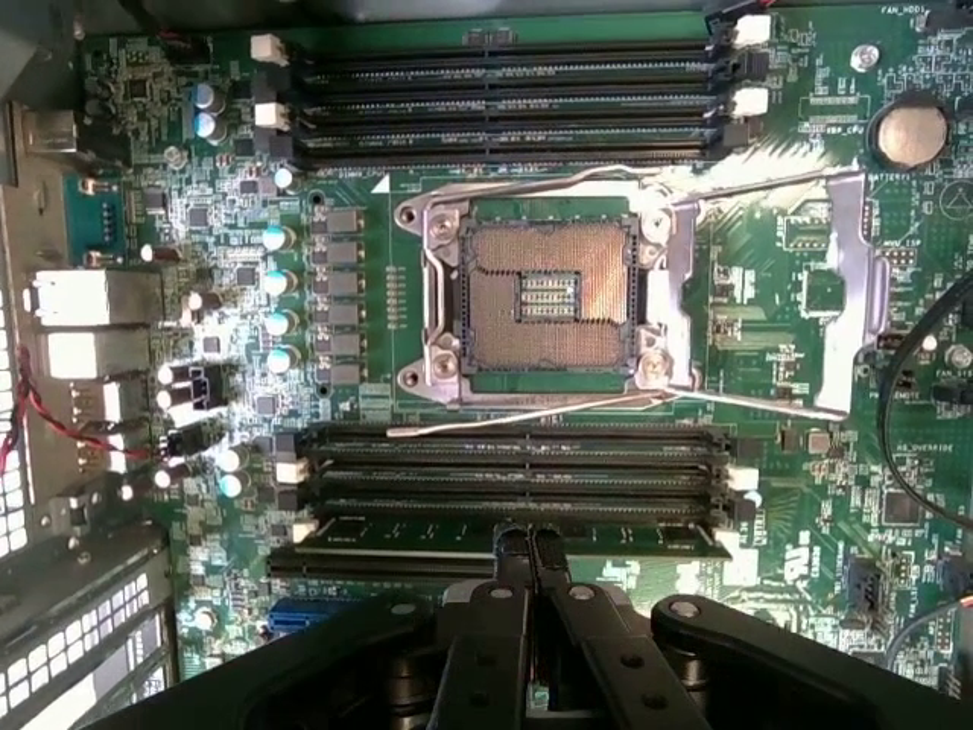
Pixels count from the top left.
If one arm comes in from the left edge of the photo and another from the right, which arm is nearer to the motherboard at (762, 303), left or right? right
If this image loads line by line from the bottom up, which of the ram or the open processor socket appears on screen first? the ram
